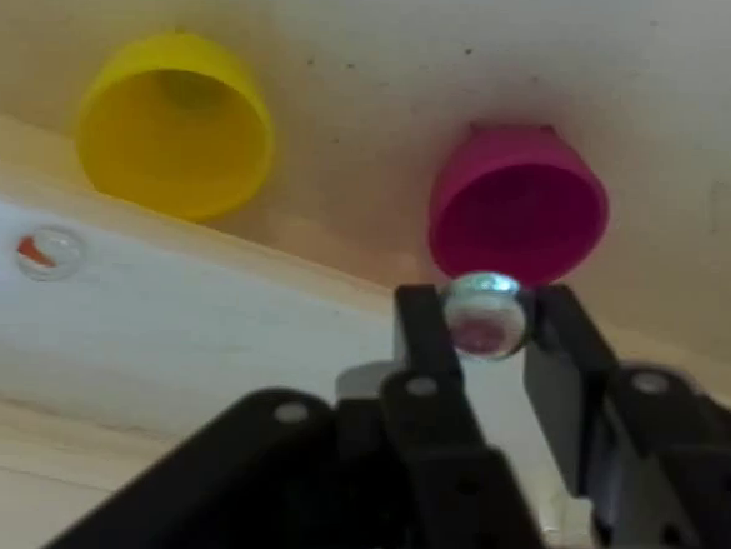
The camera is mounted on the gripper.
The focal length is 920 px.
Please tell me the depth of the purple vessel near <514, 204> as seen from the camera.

12.8 in

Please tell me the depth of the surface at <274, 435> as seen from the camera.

4.5 in

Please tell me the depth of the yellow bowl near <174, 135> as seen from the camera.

11.4 in

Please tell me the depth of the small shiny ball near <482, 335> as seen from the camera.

6.8 in

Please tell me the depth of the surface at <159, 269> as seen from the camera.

9.9 in

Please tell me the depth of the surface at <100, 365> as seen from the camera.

10.9 in

